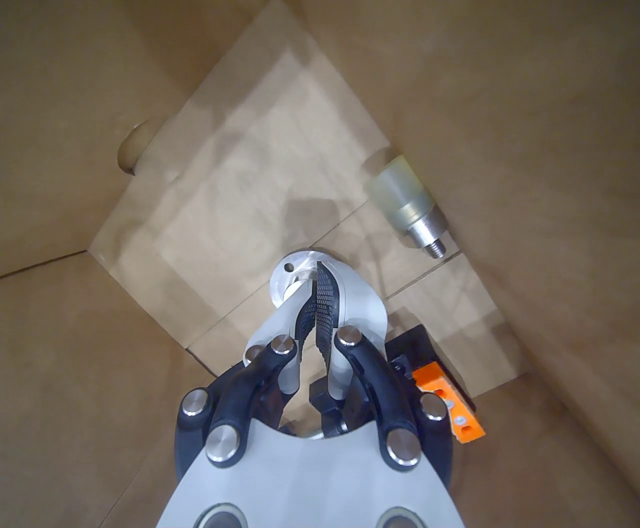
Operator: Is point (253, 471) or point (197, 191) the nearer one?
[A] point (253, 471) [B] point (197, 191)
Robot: [A]
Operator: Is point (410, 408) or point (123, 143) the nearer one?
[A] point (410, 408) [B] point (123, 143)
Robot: [A]
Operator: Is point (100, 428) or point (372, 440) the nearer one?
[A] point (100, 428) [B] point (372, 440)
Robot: [B]
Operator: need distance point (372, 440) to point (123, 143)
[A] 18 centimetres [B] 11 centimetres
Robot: [A]
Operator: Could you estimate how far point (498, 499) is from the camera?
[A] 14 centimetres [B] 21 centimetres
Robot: [A]
